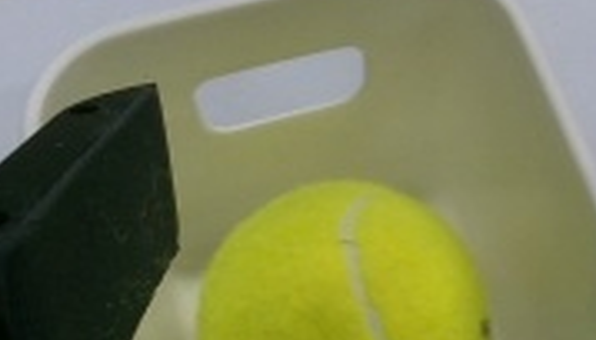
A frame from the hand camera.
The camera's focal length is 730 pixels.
Q1. Next: pixel [21, 68] or pixel [417, 331], which is closer to the camera?
A1. Pixel [417, 331].

Q2. Check whether the distance from the camera to pixel [261, 28] exceeds 10 cm.
A2. Yes.

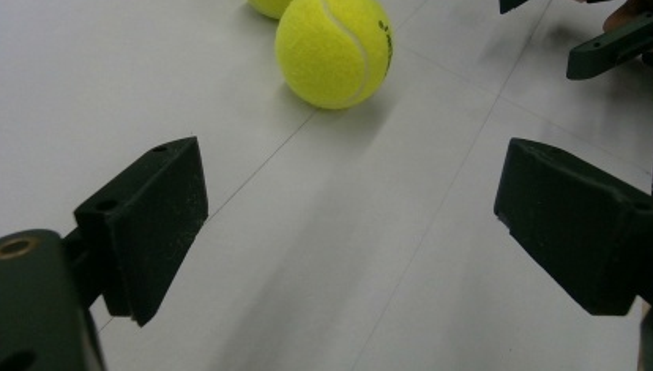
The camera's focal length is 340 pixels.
Q3. Next: pixel [578, 60] or pixel [461, 119], which is closer to the camera?
A3. Pixel [578, 60].

Q4. Check whether the distance from the camera to pixel [278, 52] exceeds 14 cm.
A4. Yes.

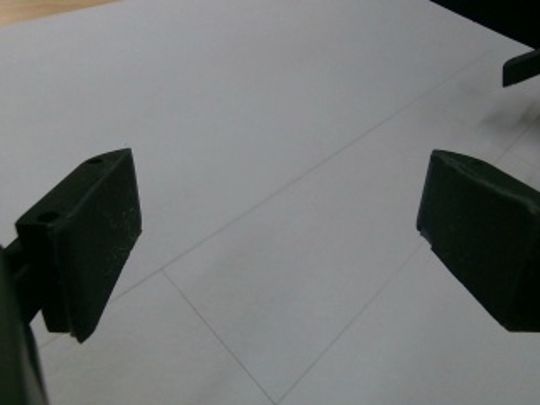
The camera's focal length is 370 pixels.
Q5. Next: pixel [334, 183] or pixel [329, 41], which is closer to the camera?
A5. Pixel [334, 183].

Q6. Check whether the distance from the camera to pixel [14, 120] exceeds 54 cm.
A6. No.

